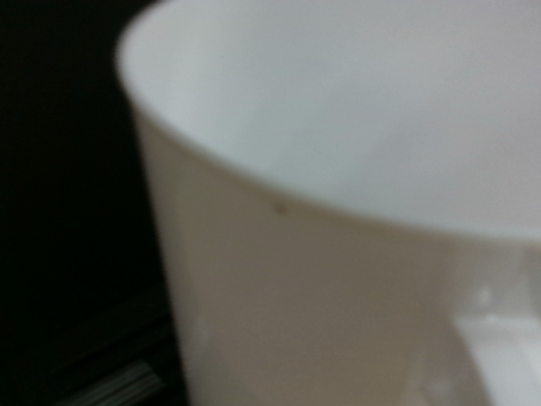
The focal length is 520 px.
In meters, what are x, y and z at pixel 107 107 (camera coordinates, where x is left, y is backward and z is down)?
(0.036, -0.108, -0.020)

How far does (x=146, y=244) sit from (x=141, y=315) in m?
0.02

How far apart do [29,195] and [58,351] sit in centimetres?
4.2

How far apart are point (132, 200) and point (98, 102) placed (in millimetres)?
27

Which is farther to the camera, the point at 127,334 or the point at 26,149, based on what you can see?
the point at 127,334

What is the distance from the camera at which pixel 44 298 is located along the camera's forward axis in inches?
4.79

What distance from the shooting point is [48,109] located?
0.10 meters

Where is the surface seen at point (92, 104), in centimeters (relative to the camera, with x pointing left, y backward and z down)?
(3.8, -10.6, -2.0)

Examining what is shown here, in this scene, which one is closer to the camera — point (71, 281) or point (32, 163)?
point (32, 163)

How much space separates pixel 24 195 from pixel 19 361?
44mm

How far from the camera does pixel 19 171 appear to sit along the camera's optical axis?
0.10m

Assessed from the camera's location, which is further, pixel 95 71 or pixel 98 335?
pixel 98 335

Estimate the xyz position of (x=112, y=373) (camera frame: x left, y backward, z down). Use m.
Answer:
(0.039, -0.122, 0.040)

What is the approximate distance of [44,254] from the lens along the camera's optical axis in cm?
11.6

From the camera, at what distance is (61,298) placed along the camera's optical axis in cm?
12.5

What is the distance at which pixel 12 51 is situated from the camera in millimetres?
91

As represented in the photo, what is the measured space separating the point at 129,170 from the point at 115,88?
0.02 meters

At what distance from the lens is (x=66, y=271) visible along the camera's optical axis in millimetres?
122

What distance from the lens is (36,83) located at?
0.10m

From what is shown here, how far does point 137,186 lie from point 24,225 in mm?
26

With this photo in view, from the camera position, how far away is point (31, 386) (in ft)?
0.39
